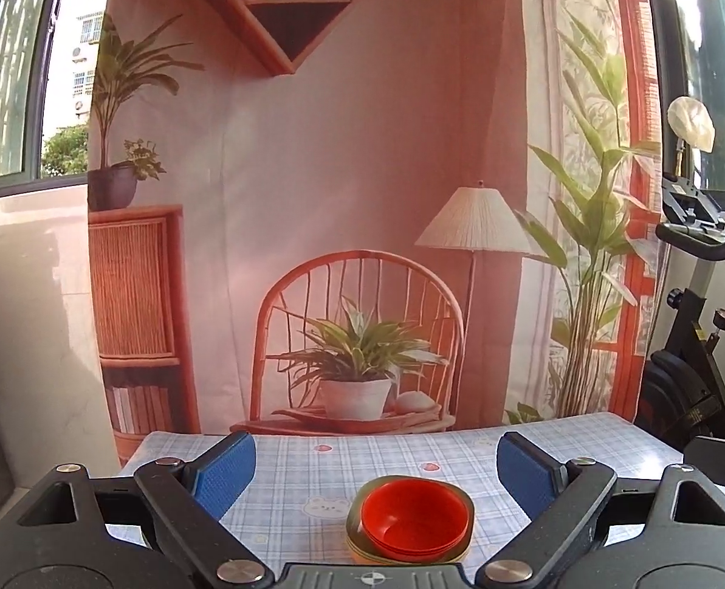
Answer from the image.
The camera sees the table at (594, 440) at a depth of 72.8 centimeters.
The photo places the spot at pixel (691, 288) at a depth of 92.4 centimeters.
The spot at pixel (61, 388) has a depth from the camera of 116.3 centimeters.
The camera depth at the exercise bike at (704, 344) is 87.3 centimeters.
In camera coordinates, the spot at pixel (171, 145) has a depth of 75.1 centimeters.
